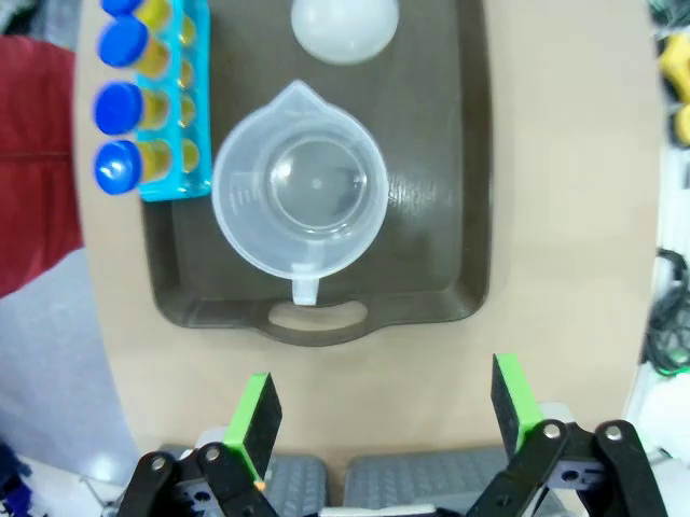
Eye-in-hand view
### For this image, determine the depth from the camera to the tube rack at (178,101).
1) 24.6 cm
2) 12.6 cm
1

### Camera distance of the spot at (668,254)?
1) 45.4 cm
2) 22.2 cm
1

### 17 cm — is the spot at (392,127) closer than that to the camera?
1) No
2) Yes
1

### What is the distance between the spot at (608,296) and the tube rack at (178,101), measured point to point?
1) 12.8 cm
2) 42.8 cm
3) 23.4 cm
2

